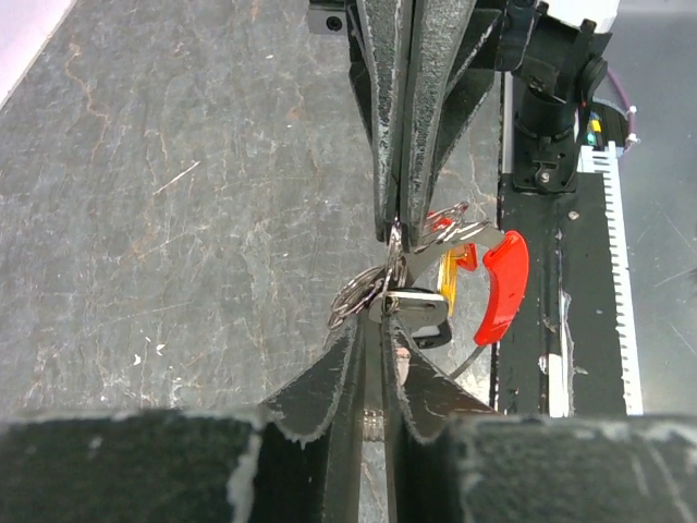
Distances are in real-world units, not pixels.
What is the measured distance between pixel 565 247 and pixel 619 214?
0.075m

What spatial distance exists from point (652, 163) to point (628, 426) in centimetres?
59.2

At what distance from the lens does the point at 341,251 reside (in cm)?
51.4

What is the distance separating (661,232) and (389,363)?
0.489 m

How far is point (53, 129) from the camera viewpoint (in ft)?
2.200

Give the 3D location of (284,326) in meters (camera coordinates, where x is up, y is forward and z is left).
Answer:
(-0.066, 0.482, 0.064)

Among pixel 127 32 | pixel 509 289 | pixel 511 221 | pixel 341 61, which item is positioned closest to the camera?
pixel 509 289

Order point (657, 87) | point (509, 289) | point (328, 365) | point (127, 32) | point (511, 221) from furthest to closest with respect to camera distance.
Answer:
1. point (127, 32)
2. point (657, 87)
3. point (511, 221)
4. point (509, 289)
5. point (328, 365)

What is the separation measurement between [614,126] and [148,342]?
0.579m

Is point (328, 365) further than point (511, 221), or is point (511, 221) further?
point (511, 221)

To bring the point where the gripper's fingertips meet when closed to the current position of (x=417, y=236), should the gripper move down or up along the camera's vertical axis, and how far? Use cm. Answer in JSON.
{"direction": "up", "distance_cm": 2.6}

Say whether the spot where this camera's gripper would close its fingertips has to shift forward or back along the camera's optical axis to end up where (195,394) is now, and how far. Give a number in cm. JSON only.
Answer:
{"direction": "forward", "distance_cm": 31.3}

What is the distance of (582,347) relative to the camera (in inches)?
16.78

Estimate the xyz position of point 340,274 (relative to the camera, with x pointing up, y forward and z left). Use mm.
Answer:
(-13, 501, 8)

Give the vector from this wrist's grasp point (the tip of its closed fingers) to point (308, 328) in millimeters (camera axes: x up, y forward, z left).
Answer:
(-48, 329, 47)

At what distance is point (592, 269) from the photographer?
1.508 feet

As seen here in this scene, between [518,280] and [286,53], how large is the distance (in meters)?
0.610

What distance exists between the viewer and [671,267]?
450 millimetres

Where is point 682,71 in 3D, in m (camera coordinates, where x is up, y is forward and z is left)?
(0.242, 0.567, -0.424)

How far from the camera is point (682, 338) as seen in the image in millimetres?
416

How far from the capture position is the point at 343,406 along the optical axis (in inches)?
3.14

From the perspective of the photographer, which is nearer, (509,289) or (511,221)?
(509,289)

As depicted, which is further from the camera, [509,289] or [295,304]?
[295,304]

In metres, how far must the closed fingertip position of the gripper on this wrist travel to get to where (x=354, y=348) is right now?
0.038

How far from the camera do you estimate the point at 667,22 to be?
0.613 m

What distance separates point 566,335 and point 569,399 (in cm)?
6.1

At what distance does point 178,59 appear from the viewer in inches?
27.88
